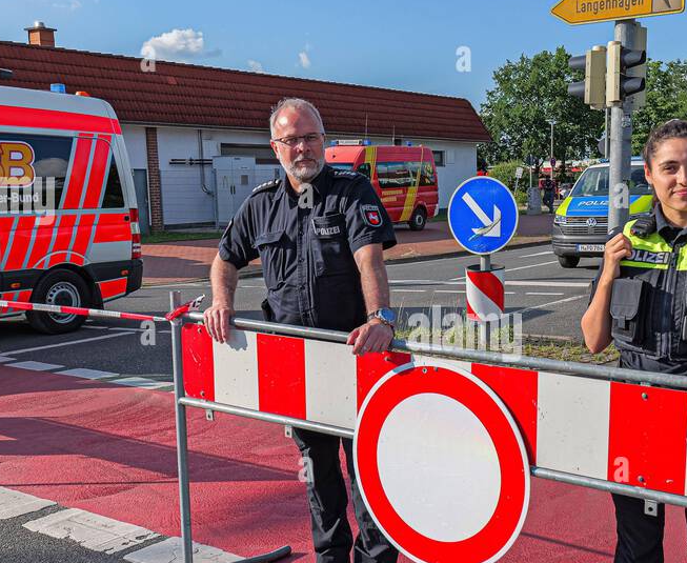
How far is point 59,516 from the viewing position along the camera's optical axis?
17.2ft

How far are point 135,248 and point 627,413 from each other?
10.9 meters

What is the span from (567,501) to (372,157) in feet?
84.1

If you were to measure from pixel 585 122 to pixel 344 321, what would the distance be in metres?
60.3

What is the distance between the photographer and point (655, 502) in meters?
2.86

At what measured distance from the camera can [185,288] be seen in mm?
17318

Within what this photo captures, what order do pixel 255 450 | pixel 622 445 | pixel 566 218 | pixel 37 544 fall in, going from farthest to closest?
pixel 566 218 > pixel 255 450 > pixel 37 544 > pixel 622 445

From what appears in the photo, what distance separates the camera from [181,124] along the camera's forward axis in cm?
3122

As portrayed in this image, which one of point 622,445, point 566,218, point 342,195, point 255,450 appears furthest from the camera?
point 566,218

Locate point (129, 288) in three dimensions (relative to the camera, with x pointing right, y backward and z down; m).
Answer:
(-2.75, -12.92, 0.12)

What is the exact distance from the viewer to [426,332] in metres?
10.6

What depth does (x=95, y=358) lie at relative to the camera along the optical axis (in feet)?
33.9

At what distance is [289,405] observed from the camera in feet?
12.8

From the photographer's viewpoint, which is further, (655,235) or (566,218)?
(566,218)

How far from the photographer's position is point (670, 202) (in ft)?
9.62

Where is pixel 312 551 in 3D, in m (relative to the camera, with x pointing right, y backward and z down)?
(-0.15, -4.64, 1.33)

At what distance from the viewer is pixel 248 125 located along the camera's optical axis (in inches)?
1298

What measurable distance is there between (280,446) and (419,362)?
3.25 meters

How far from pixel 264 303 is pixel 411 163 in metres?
29.0

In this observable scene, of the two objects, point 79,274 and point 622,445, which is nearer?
point 622,445

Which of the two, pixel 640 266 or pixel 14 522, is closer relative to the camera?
pixel 640 266

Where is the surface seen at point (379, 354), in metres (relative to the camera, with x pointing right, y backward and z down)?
(0.13, -3.53, 0.27)

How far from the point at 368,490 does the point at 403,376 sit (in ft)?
1.59
